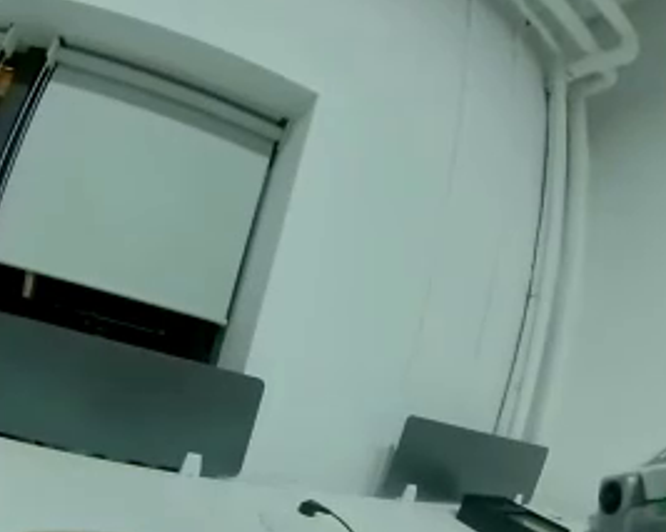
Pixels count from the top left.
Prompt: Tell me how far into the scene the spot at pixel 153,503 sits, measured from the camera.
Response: 508 millimetres.

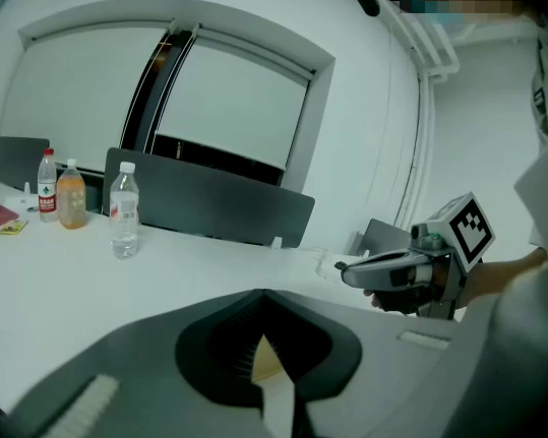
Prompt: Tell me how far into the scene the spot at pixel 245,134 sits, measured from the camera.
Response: 710 millimetres.

